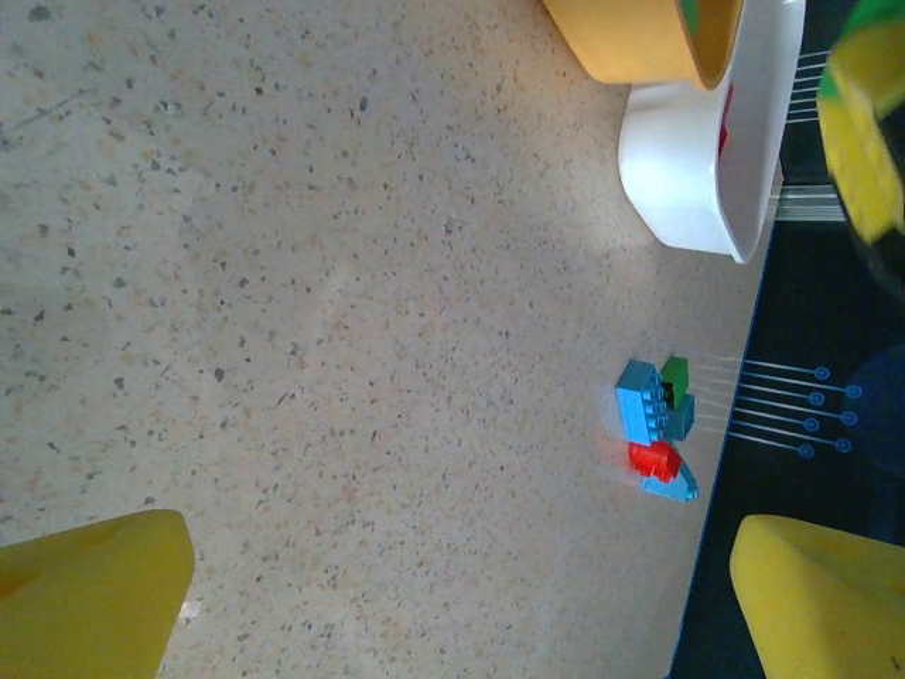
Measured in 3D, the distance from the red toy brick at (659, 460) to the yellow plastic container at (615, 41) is 31 cm.
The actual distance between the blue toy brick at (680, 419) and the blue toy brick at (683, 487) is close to 6 cm.
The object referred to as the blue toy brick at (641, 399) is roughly 7 cm long.
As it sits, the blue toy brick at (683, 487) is 4 cm tall.
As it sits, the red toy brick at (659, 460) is 3 cm tall.
